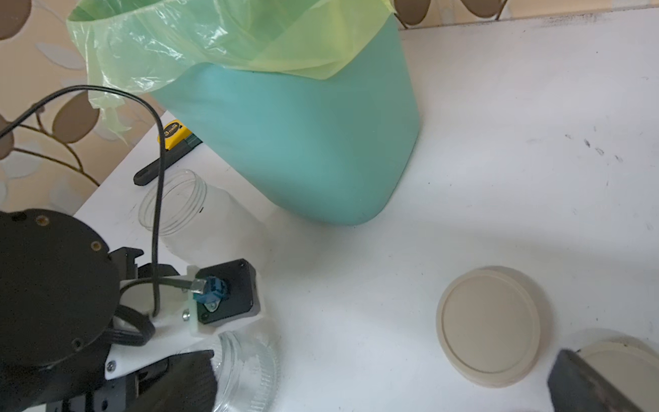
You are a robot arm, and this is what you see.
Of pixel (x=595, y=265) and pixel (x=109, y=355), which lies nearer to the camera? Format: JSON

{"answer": "pixel (x=109, y=355)"}

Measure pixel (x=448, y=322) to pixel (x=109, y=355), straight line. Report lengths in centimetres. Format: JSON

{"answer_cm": 23.5}

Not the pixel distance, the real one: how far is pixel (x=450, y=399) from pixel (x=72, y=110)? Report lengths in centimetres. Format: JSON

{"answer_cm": 79.4}

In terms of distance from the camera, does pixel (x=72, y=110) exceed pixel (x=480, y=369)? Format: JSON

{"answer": true}

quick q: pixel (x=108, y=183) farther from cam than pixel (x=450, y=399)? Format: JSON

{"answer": true}

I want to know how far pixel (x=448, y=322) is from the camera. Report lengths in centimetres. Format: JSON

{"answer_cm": 28.2}

